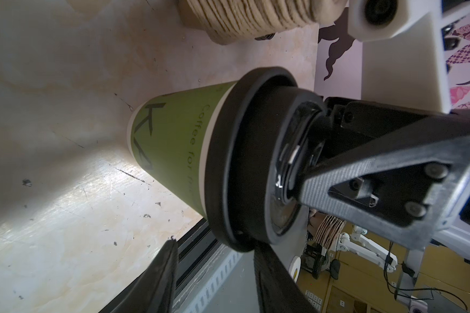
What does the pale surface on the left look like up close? It has a mottled, marble-like look with small dark specks and scratches.
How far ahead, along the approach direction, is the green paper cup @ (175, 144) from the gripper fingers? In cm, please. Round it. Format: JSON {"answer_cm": 2}
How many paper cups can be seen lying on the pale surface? Just one
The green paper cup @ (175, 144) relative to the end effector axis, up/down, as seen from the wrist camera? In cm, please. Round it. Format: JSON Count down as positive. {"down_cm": -5}
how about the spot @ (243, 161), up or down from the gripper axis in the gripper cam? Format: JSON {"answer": "up"}
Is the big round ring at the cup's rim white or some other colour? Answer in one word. Black
